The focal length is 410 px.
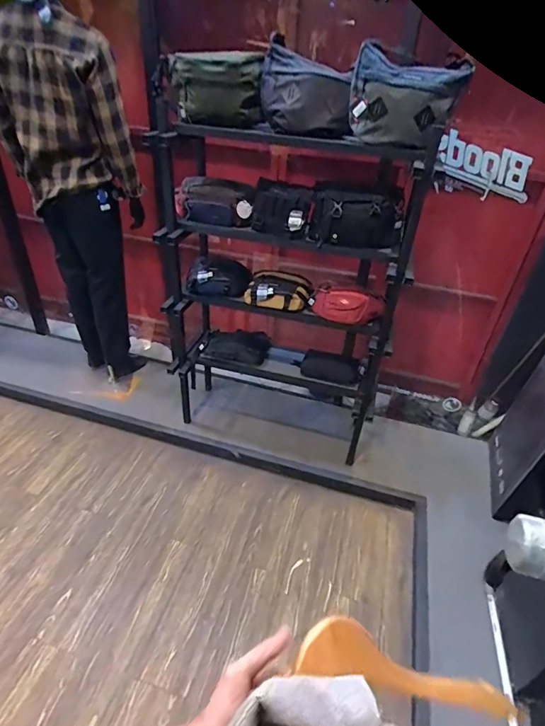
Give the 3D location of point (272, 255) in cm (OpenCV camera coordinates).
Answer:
(0.2, -60.1, 232.5)

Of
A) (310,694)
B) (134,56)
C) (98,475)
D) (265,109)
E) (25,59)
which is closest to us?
(310,694)

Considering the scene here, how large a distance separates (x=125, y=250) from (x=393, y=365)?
1.617 meters

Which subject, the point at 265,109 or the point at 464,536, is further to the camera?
the point at 464,536

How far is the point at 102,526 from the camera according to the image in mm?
1675

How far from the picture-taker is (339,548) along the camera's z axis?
5.428 ft

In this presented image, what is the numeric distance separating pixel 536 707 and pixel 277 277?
1546mm

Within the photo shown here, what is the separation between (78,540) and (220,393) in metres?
0.921

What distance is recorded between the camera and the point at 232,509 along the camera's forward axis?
1794mm

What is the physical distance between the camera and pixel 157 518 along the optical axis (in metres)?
1.710

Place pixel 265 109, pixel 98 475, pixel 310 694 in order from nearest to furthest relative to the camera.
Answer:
pixel 310 694 < pixel 265 109 < pixel 98 475

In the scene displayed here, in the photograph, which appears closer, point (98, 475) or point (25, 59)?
point (25, 59)

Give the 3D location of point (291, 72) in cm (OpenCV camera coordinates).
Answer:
(5.6, -83.7, 119.5)

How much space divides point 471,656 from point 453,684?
1135 millimetres

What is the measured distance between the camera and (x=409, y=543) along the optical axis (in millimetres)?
1658

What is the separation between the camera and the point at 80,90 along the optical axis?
1.418m

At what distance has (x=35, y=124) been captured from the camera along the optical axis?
59.51 inches

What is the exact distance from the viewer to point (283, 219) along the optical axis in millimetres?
1388

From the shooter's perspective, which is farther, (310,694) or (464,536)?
(464,536)

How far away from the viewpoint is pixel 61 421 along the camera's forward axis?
2.155 metres

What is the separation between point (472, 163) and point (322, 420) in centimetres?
130.9

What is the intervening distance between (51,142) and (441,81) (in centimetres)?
136.0

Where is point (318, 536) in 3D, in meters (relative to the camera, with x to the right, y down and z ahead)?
(0.187, 0.708, 1.696)
